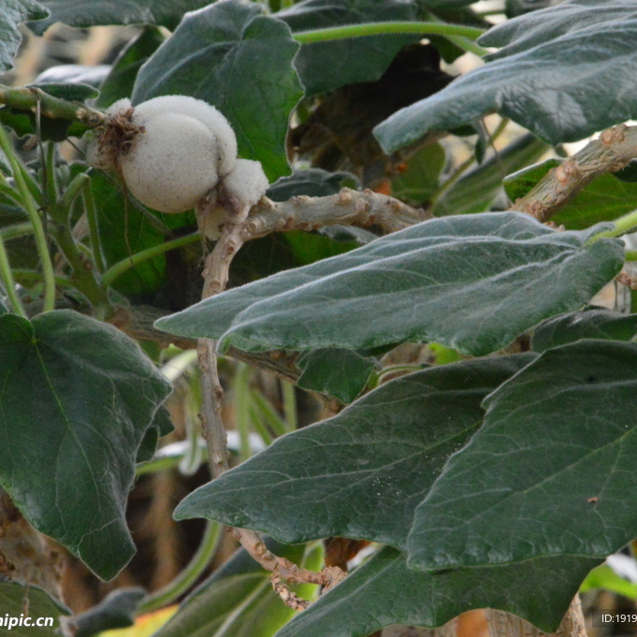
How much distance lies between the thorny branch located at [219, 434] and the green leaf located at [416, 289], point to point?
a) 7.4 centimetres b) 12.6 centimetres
b
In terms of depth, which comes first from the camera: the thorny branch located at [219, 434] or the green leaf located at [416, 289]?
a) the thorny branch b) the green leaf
b
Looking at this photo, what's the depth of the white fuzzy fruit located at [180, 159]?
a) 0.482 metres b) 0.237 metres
a
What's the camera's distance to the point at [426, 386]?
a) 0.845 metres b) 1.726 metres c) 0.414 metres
c
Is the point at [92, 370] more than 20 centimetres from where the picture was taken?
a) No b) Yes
b
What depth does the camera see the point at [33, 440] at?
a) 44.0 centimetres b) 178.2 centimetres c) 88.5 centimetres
a
